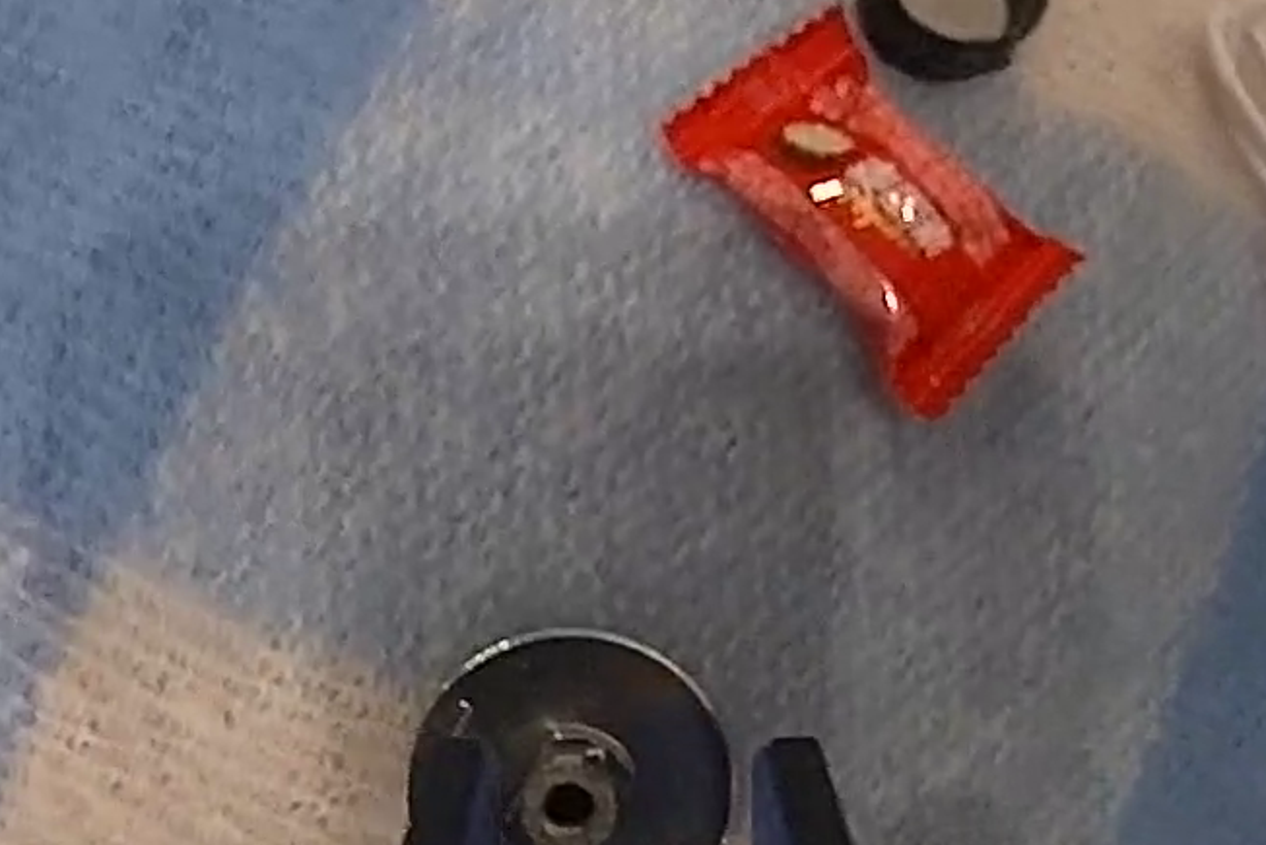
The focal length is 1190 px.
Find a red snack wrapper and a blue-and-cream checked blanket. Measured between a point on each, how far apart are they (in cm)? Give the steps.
Red snack wrapper: pixel (849, 185), depth ≈ 13.2 cm
Blue-and-cream checked blanket: pixel (18, 352), depth ≈ 12.8 cm
Difference in the image plane ≈ 9.9 cm
Depth difference = 13.2 − 12.8 = 0.4 cm
Distance = √(difference in the image plane² + depth difference²) = √(9.9² + 0.4²) = 9.9 cm
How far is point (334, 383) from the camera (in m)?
0.13
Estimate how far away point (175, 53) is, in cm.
13.4
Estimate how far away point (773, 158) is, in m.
0.14
